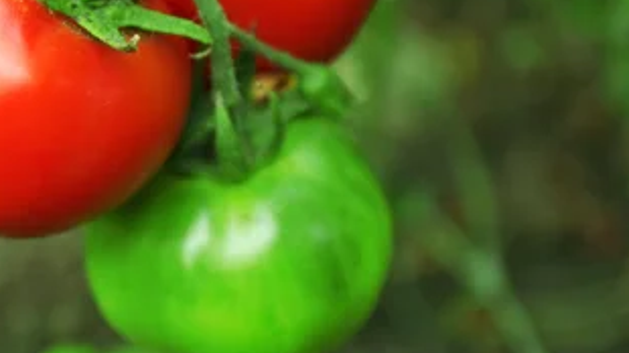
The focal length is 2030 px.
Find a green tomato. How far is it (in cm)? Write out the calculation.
Position in the image: (248, 260)
Edges: (98, 305), (386, 216)
Span in pixels = √((386 − 98)² + (305 − 216)²) = 301 px
Real span ≈ 6.4 cm
Distance from the camera = focal length × real span / span in pixels = 2030 × 6.4 / 301 = 43.2 cm
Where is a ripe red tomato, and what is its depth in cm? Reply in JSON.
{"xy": [9, 86], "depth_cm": 38.2}
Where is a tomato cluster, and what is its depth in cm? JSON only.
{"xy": [126, 114], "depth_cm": 38.8}
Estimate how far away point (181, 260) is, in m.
0.425
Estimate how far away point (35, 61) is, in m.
0.382
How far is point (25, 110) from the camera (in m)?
0.383
